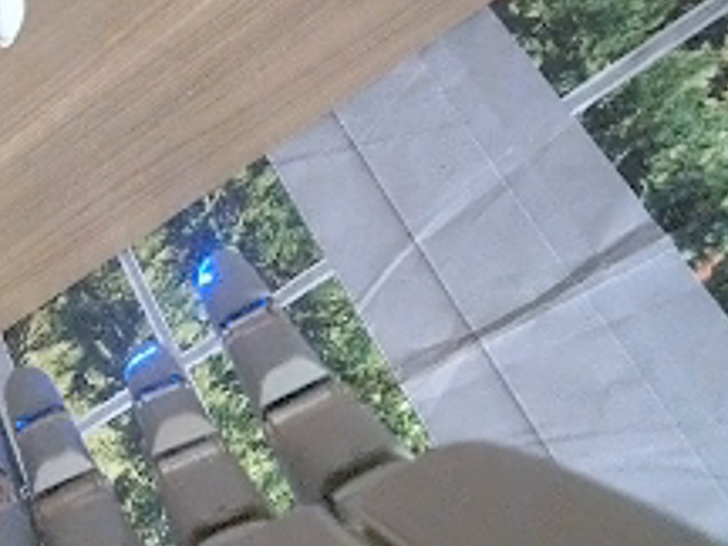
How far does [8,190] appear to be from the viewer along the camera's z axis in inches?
15.25

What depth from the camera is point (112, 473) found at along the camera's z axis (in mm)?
492

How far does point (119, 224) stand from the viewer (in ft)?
1.620

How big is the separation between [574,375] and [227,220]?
0.732 feet

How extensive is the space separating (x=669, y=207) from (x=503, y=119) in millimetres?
96

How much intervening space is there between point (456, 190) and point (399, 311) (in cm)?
7.4

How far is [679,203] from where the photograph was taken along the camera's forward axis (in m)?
0.494

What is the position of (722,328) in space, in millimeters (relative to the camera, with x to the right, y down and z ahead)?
(170, 32, 477)

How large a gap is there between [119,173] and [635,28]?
0.293m

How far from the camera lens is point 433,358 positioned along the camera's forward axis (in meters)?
0.489

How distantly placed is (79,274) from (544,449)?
1.021ft

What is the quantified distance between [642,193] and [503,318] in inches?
3.51

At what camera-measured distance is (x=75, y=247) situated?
19.10 inches

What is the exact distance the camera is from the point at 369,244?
1.673 feet

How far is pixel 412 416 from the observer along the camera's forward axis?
0.481 metres

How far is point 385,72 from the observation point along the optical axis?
21.02 inches

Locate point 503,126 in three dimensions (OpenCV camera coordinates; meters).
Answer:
(0.071, -0.075, 0.517)

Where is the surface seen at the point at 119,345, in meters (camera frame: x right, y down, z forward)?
(-0.167, 0.044, 0.513)
